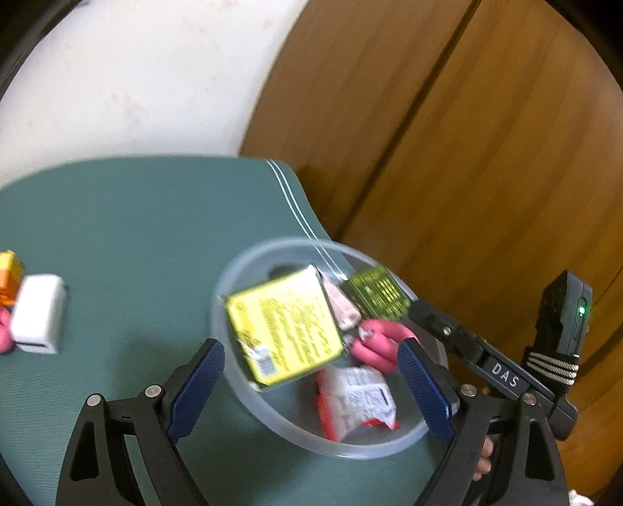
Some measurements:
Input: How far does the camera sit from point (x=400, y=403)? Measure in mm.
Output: 185
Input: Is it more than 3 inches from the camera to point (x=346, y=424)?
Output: Yep
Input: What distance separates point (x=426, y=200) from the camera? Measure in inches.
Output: 10.4
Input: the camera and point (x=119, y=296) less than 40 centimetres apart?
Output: Yep
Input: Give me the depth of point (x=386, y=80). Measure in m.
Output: 0.252
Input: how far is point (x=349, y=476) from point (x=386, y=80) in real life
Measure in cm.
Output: 45.4
